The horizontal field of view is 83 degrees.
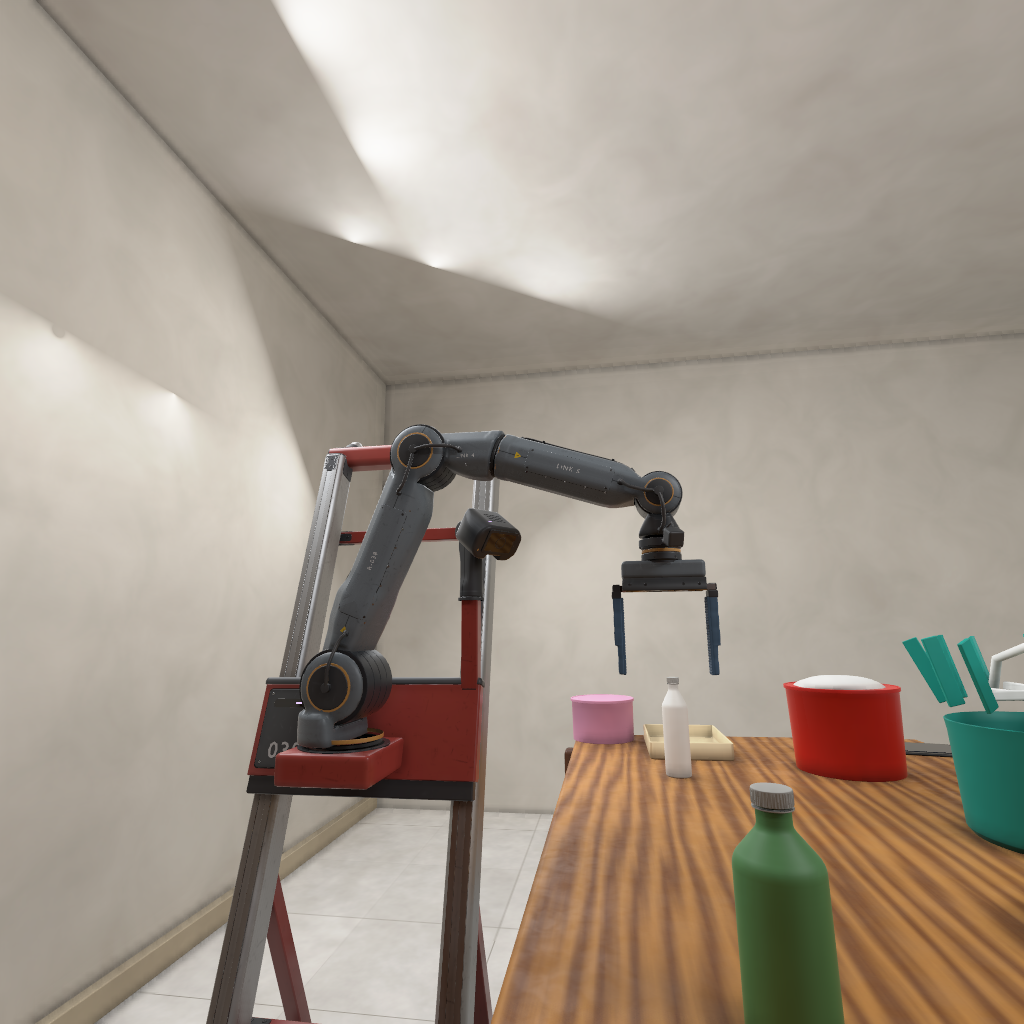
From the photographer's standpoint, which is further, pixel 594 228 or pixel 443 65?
pixel 594 228

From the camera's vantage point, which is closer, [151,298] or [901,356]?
[151,298]

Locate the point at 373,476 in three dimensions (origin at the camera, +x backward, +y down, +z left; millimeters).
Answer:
(-3984, -245, 956)

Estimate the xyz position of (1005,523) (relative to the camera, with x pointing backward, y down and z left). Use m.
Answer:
(-3.436, 0.068, -2.936)

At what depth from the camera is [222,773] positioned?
2.32 metres

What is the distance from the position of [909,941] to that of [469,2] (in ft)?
7.63

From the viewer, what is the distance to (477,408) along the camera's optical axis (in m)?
4.14

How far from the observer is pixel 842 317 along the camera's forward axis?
3.43m

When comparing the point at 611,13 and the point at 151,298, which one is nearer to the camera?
the point at 611,13

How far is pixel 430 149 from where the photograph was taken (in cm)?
220.2

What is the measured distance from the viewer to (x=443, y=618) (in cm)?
387.3

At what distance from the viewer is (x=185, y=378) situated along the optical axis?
220.9cm

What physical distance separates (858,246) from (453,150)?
1.99 metres

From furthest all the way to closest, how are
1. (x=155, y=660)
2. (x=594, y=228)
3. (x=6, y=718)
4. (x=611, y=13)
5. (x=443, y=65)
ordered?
(x=594, y=228)
(x=155, y=660)
(x=443, y=65)
(x=611, y=13)
(x=6, y=718)

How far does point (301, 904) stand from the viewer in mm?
2390

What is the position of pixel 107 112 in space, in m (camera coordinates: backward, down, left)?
(-1.903, -1.317, 1.333)

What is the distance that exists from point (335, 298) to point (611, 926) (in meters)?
3.17

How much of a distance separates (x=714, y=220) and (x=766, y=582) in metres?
2.12

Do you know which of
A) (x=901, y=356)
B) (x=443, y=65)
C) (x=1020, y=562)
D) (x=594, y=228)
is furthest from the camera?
(x=901, y=356)

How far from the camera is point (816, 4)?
1.71m

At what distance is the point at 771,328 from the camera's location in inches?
139.63

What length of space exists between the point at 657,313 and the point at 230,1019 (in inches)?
133.55

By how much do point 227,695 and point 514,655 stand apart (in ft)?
5.99
